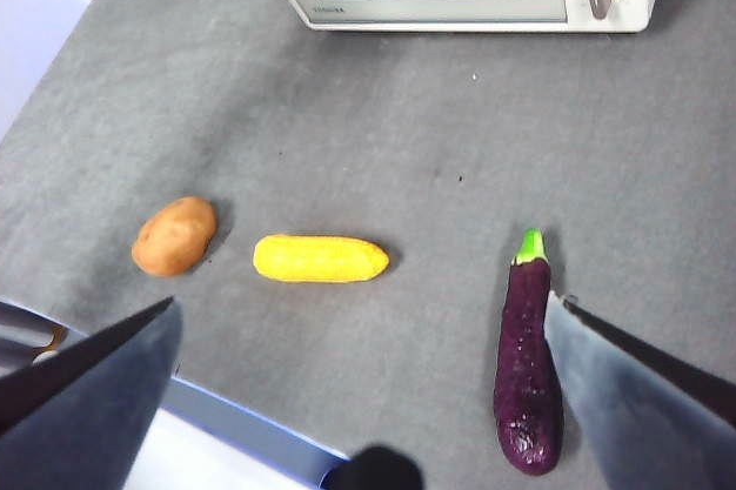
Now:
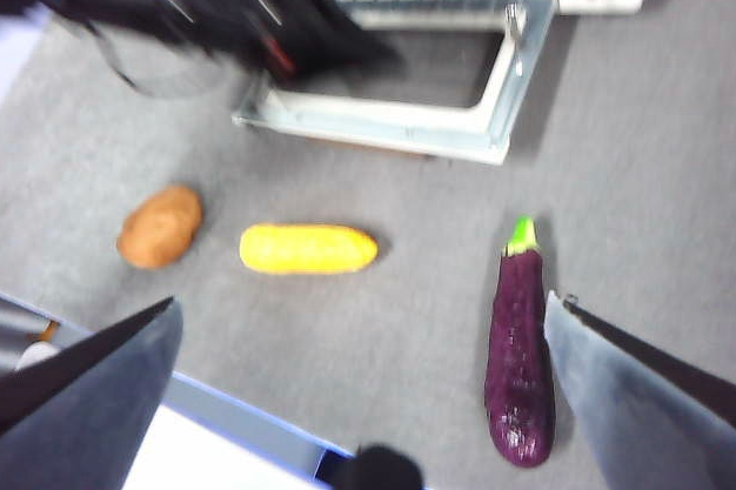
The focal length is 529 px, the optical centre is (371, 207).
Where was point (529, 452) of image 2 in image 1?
[538, 460]
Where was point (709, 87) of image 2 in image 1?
[713, 107]
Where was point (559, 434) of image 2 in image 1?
[567, 442]
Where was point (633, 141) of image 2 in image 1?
[639, 158]
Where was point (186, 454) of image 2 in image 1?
[195, 461]
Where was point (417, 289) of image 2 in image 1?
[427, 300]
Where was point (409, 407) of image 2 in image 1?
[419, 416]
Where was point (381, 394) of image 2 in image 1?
[391, 403]
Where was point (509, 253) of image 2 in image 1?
[518, 263]
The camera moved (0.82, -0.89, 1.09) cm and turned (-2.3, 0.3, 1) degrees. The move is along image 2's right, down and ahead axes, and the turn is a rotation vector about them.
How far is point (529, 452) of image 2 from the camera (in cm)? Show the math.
Same point in image 1: (538, 460)
Lens distortion: small
Corrected for the turn = (538, 460) rotated by (2.3, -0.3, -1) degrees = (536, 431)
Parallax in y = 431 − 452 = -21 px
Pixels from centre = 431 − 207 = 224 px
Depth = (focal length × move down − pixels from centre × move ahead) ÷ parallax = (529 × (-0.89) − 224 × 1.09) ÷ (-21) = (-470.81 − 244.16) ÷ (-21) = -714.97 ÷ (-21) = 34.0 cm
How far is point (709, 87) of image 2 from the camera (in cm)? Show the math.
Same point in image 1: (713, 107)
Lens distortion: small
Corrected for the turn = (713, 107) rotated by (2.3, -0.3, -1) degrees = (710, 79)
Parallax in y = 79 − 87 = -8 px, too small to triangulate
Depth ≈ 40.7 cm
